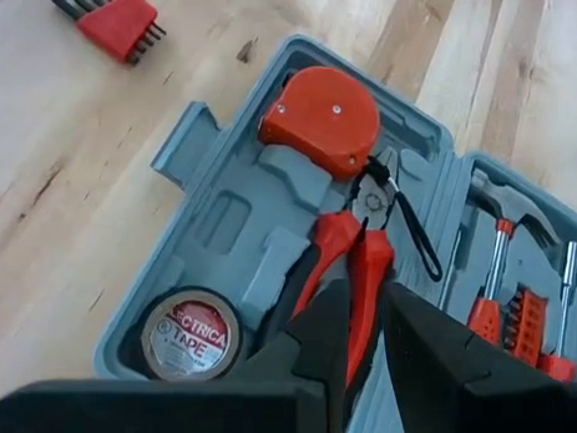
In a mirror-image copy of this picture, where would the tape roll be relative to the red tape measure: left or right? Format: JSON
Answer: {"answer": "right"}
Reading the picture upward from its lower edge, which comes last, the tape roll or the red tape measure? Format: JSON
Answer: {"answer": "the red tape measure"}
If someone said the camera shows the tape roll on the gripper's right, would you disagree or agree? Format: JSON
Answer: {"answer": "disagree"}
